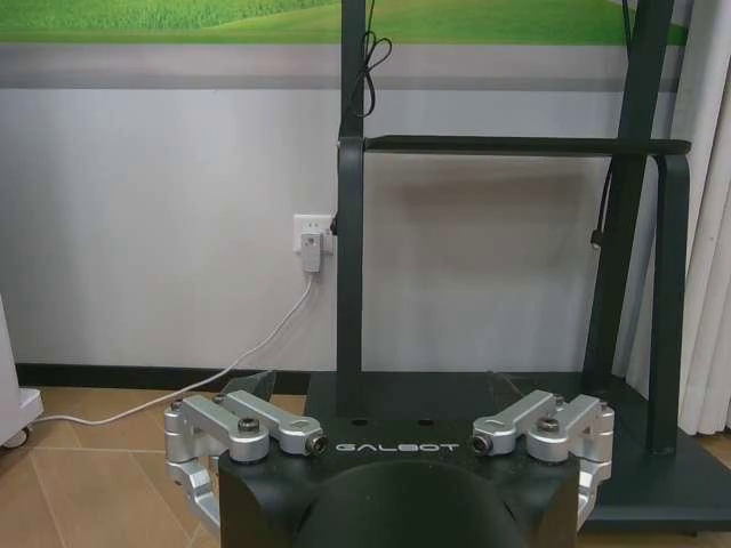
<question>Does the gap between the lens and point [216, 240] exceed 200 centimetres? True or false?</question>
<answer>False</answer>
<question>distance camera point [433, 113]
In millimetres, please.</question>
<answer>923</answer>
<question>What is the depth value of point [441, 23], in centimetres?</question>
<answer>87.9</answer>
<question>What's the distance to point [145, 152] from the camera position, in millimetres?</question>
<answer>958</answer>
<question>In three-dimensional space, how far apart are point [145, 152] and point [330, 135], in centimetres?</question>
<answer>40.1</answer>
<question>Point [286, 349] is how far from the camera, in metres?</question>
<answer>1.066</answer>
